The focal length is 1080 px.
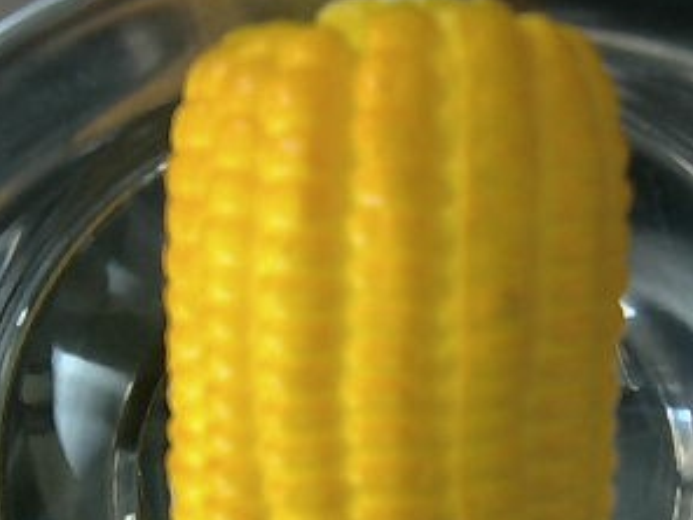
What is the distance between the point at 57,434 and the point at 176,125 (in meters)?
0.137

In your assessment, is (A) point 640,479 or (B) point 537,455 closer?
(B) point 537,455

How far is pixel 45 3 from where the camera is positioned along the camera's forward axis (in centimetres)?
13.8

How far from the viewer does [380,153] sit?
0.101m

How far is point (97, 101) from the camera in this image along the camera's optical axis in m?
0.147

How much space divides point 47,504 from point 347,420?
0.154m

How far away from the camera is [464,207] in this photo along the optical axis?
0.333ft

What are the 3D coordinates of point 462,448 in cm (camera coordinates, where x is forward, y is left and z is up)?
(10.4, -1.1, -1.8)

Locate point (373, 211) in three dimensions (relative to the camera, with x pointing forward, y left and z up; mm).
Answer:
(100, -2, 4)

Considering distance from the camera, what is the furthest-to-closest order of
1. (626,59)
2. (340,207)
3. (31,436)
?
(31,436), (626,59), (340,207)

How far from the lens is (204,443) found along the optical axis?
107 millimetres

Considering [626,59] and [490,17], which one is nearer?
[490,17]

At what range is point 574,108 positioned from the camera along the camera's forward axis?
0.107m

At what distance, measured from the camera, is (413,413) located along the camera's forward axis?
4.03 inches

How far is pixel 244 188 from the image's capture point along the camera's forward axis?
10.3cm

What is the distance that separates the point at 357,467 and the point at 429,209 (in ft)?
0.083

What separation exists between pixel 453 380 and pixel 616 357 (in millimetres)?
22

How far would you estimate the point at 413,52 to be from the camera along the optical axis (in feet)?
0.335

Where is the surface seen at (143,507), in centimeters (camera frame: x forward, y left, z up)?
(25.0, 4.8, -5.8)

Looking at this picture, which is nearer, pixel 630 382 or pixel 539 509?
pixel 539 509

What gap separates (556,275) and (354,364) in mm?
21

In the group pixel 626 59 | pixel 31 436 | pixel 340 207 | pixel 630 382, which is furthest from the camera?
pixel 630 382

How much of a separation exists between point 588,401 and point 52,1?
82 mm
